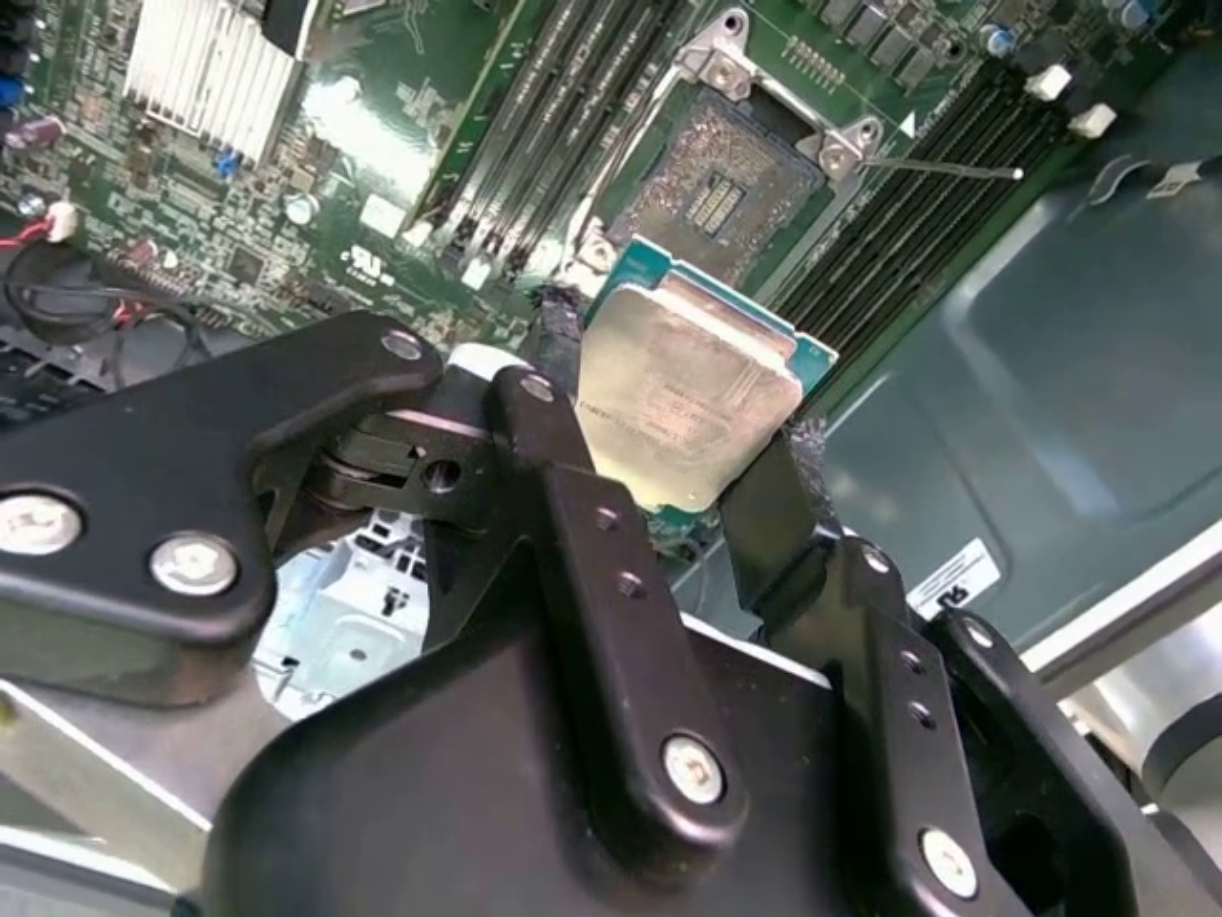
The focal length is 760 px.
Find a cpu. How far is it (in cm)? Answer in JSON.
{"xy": [688, 392], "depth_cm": 14.3}
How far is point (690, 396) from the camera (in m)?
0.143
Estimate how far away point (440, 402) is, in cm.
10.5
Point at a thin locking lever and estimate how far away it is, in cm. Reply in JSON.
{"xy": [936, 170], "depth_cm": 25.0}
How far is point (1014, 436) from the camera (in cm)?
21.8
